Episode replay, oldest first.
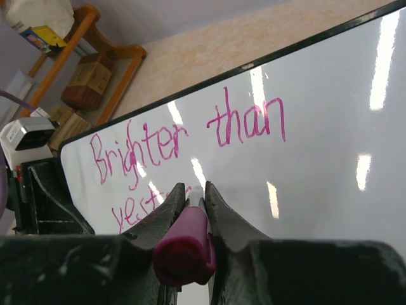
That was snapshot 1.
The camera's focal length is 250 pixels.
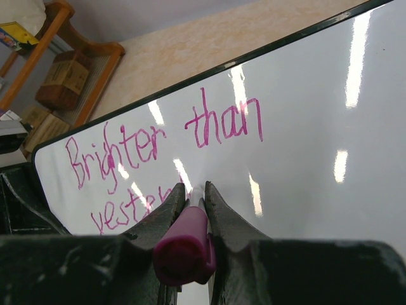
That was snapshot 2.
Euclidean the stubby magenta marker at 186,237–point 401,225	0.169 m
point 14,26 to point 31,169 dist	0.386 m
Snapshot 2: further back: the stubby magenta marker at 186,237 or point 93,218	point 93,218
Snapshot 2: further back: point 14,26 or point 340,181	point 14,26
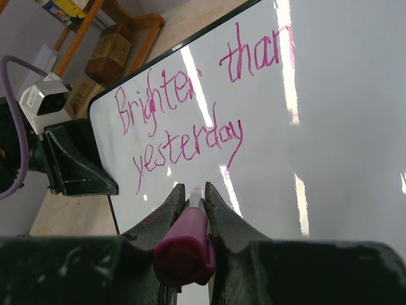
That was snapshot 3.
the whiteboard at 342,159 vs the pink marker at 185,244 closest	the pink marker
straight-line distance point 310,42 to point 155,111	0.169 m
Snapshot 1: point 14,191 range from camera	0.307 m
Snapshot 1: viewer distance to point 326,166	0.180 m
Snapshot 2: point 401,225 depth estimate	0.163 m
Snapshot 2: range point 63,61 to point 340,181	0.720 m
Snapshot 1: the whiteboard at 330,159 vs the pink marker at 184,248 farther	the whiteboard
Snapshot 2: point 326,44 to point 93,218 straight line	0.285 m
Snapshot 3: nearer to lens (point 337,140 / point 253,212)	point 337,140
